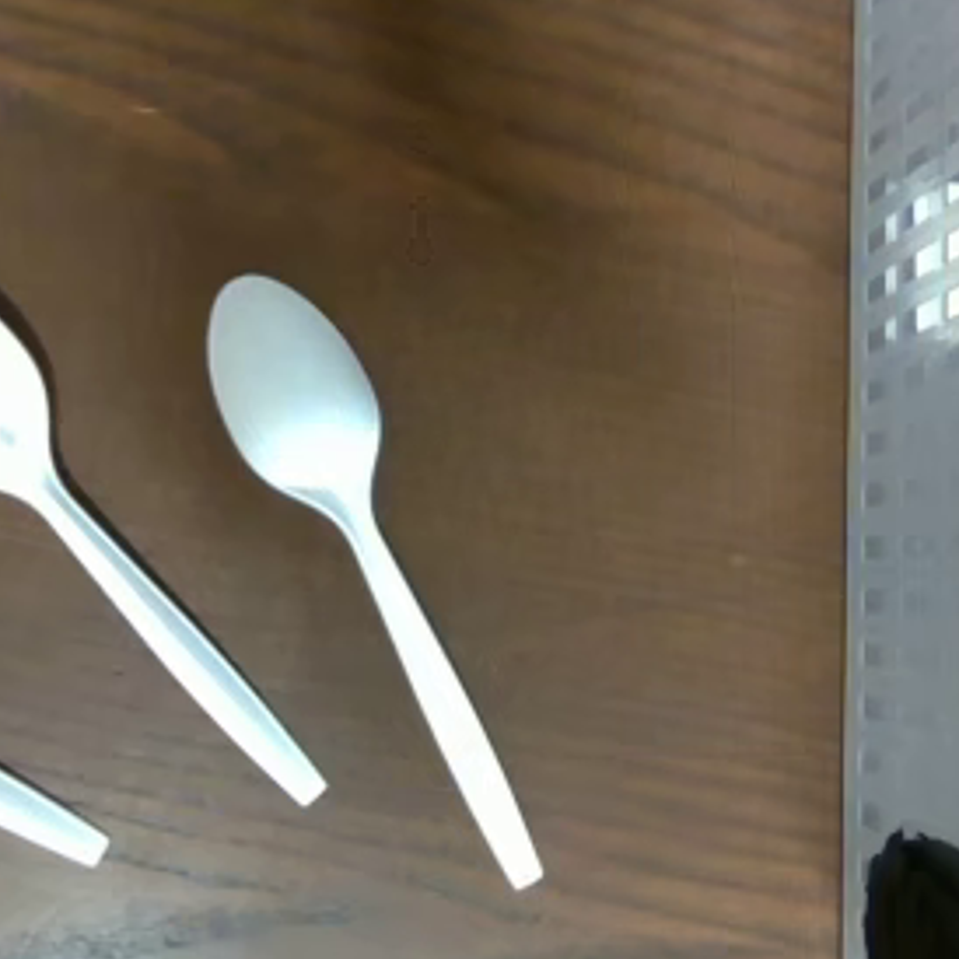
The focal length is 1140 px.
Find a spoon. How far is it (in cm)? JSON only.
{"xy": [295, 393], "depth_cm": 28.6}
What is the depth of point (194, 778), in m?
0.28
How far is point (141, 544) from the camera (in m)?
0.28
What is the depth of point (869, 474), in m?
0.29
